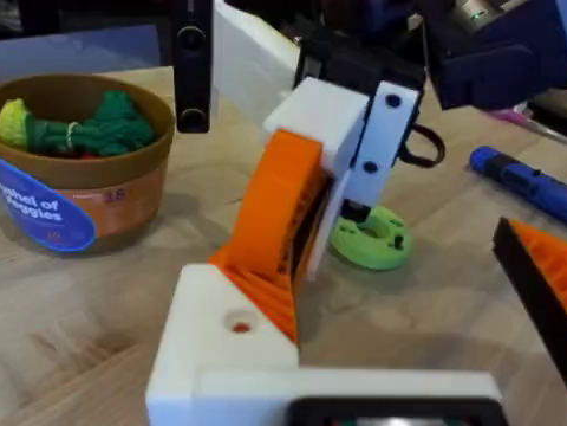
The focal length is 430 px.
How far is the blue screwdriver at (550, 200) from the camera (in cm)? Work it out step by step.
Real size ≈ 4.2 cm
Edge pixels: (545, 211), (560, 183)
Apparent size = √((560 − 545)² + (211 − 183)²) = 32 px
Distance = focal length × real size ÷ apparent size = 430 × 4.2 ÷ 32 = 56.4 cm
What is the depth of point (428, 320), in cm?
38.7
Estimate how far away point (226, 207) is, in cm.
44.1
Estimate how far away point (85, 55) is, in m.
1.449
